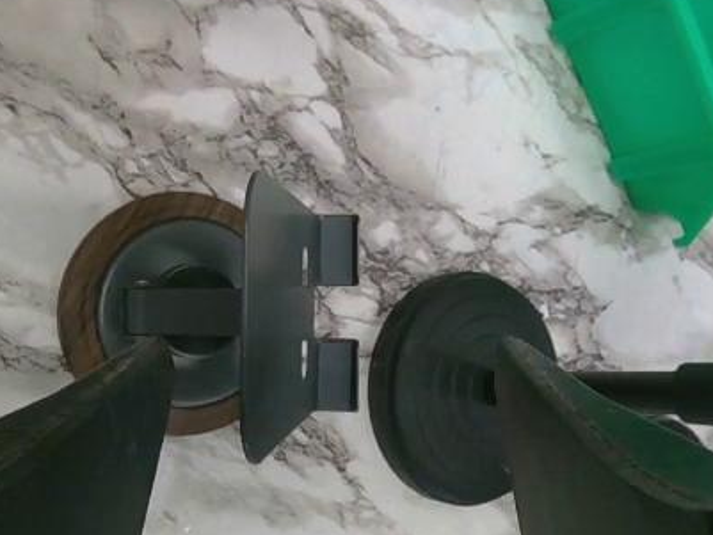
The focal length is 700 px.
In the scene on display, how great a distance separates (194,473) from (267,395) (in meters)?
0.122

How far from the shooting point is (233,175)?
29.1 cm

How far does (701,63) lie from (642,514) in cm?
33.6

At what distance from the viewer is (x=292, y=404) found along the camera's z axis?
0.654ft

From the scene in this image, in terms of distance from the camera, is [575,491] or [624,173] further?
[624,173]

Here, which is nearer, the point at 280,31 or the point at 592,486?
the point at 592,486

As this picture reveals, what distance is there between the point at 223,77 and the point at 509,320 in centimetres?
17.7

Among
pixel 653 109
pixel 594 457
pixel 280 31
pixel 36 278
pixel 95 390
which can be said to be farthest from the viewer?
pixel 653 109

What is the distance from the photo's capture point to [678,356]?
44.9 centimetres

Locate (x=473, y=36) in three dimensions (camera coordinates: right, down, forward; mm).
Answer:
(63, -124, 372)

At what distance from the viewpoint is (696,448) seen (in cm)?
8.8

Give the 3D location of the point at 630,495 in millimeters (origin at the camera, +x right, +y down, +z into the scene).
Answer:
(30, 25, 77)

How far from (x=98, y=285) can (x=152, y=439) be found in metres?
0.126

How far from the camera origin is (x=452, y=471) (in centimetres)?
32.2

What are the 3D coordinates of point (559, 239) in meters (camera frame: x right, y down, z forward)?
(0.116, -0.016, 0.396)

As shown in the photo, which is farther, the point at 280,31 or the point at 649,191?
the point at 649,191

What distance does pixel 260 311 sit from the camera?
0.162 metres

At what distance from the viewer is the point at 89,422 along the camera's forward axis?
0.105 metres

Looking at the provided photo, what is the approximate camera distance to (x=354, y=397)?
240mm

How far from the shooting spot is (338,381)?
0.239 m

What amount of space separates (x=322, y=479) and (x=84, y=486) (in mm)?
210

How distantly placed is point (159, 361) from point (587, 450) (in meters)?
0.086

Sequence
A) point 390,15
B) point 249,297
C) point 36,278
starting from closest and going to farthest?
point 249,297 < point 36,278 < point 390,15
